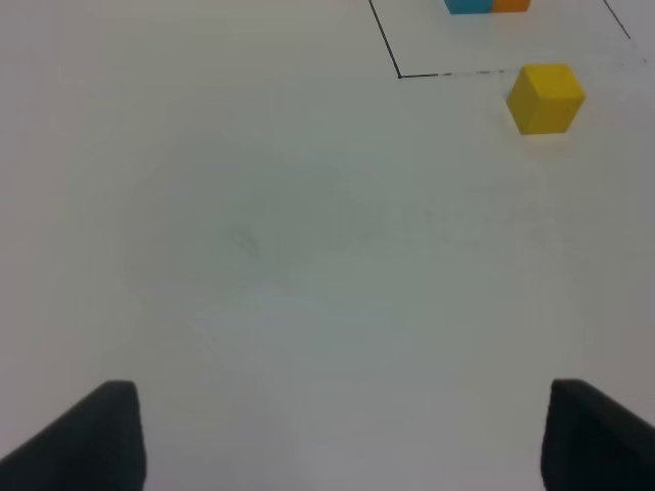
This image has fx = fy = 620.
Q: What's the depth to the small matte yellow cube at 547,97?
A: around 18.7 inches
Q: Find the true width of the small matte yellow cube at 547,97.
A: around 2.4 inches
